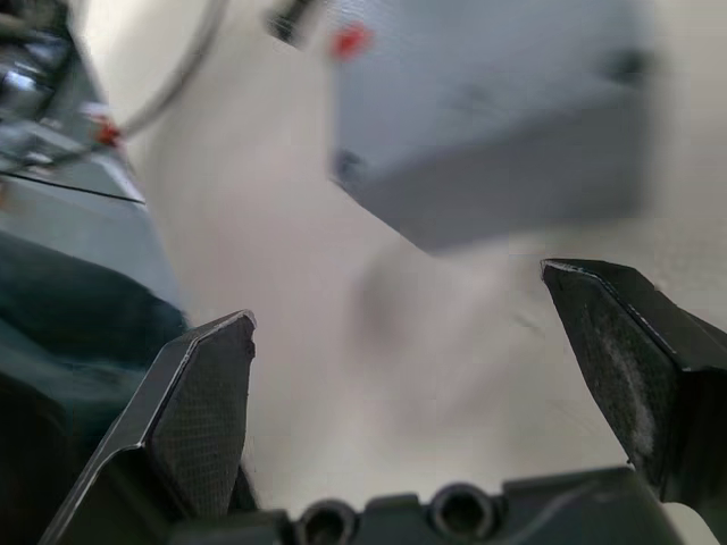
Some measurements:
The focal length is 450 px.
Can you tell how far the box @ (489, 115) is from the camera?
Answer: 8.7 cm
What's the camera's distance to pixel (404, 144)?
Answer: 9.6 cm
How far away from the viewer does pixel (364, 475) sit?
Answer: 14.2 cm
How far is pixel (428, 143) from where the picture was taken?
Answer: 9.3 cm
